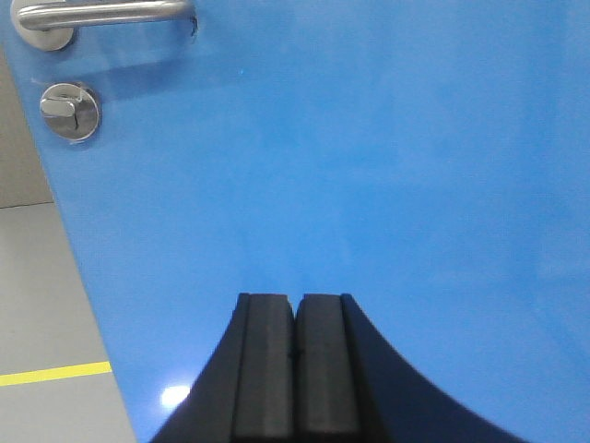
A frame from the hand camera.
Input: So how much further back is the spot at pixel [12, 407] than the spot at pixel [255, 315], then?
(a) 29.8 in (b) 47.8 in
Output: b
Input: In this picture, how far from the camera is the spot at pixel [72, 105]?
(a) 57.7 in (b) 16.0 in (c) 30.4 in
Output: b
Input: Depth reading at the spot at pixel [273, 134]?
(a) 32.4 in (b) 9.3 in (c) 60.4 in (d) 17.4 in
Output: d
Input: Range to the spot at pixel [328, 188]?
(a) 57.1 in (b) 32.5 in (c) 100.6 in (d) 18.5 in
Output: d
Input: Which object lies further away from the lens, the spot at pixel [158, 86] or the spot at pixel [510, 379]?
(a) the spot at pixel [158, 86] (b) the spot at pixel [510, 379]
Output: b
